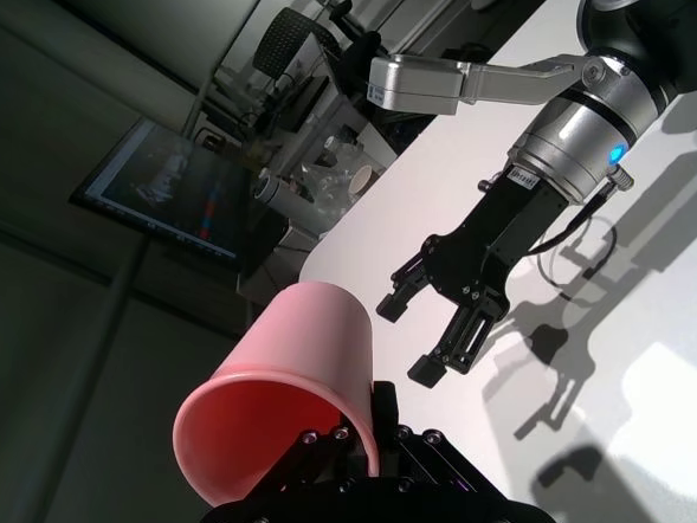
sensor-to-pixel (20, 21) distance: 2.179 meters
pixel (633, 408)/the monitor at (170, 200) farther from lens: the monitor at (170, 200)
farther from lens, pixel (542, 27) or pixel (301, 227): pixel (301, 227)
pixel (234, 249) distance from lens: 1.065 meters
farther target (pixel (320, 357), pixel (154, 78)): pixel (154, 78)
